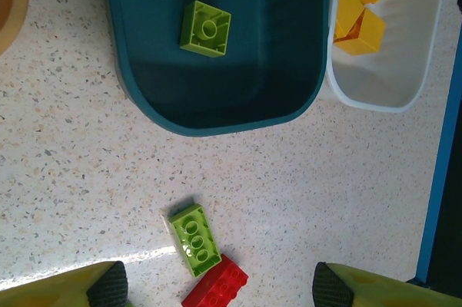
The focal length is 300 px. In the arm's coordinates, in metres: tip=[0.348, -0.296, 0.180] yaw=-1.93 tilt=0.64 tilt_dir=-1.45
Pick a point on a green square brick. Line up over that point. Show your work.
Green square brick: pixel (205, 29)
Going straight down, the gripper lands at: (103, 177)
Error right in the picture ≈ 0.079 m
Error up in the picture ≈ 0.113 m
Picture right, in the arm's axes = (cos(yaw), sin(yaw)) = (cos(-1.93), sin(-1.93)) = (-0.352, -0.936)
Picture up, in the arm's axes = (-sin(yaw), cos(yaw)) = (0.936, -0.352)
Move = error right × picture right + error up × picture up = 0.079 × (-0.352, -0.936) + 0.113 × (0.936, -0.352) = (0.078, -0.114) m
New position = tip + move = (0.348, -0.296) + (0.078, -0.114) = (0.426, -0.410) m
Length of the move = √(0.078² + (-0.114)²) = 0.138 m
Lined up before the move (within 0.02 m)? 0.138 ≥ 0.02, so no
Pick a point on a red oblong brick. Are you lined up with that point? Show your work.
Red oblong brick: pixel (214, 289)
Going straight down, the gripper lands at: (103, 177)
Error right in the picture ≈ 0.089 m
Error up in the picture ≈ -0.118 m
Picture right, in the arm's axes = (cos(yaw), sin(yaw)) = (cos(-1.93), sin(-1.93)) = (-0.352, -0.936)
Picture up, in the arm's axes = (-sin(yaw), cos(yaw)) = (0.936, -0.352)
Move = error right × picture right + error up × picture up = 0.089 × (-0.352, -0.936) + (-0.118) × (0.936, -0.352) = (-0.142, -0.042) m
New position = tip + move = (0.348, -0.296) + (-0.142, -0.042) = (0.206, -0.338) m
Length of the move = √((-0.142)² + (-0.042)²) = 0.148 m
Lined up (within 0.02 m)? 0.148 ≥ 0.02, so no
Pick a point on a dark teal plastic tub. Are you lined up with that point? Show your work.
Dark teal plastic tub: pixel (224, 114)
Going straight down, the gripper lands at: (103, 177)
Error right in the picture ≈ 0.091 m
Error up in the picture ≈ 0.047 m
Picture right, in the arm's axes = (cos(yaw), sin(yaw)) = (cos(-1.93), sin(-1.93)) = (-0.352, -0.936)
Picture up, in the arm's axes = (-sin(yaw), cos(yaw)) = (0.936, -0.352)
Move = error right × picture right + error up × picture up = 0.091 × (-0.352, -0.936) + 0.047 × (0.936, -0.352) = (0.012, -0.102) m
New position = tip + move = (0.348, -0.296) + (0.012, -0.102) = (0.360, -0.398) m
Length of the move = √(0.012² + (-0.102)²) = 0.103 m
Lined up (within 0.02 m)? 0.103 ≥ 0.02, so no
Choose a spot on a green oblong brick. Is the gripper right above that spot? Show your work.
Green oblong brick: pixel (194, 239)
Going straight down, the gripper lands at: (103, 177)
Error right in the picture ≈ 0.075 m
Error up in the picture ≈ -0.066 m
Picture right, in the arm's axes = (cos(yaw), sin(yaw)) = (cos(-1.93), sin(-1.93)) = (-0.352, -0.936)
Picture up, in the arm's axes = (-sin(yaw), cos(yaw)) = (0.936, -0.352)
Move = error right × picture right + error up × picture up = 0.075 × (-0.352, -0.936) + (-0.066) × (0.936, -0.352) = (-0.088, -0.047) m
New position = tip + move = (0.348, -0.296) + (-0.088, -0.047) = (0.260, -0.343) m
Length of the move = √((-0.088)² + (-0.047)²) = 0.100 m
Lined up (within 0.02 m)? 0.100 ≥ 0.02, so no
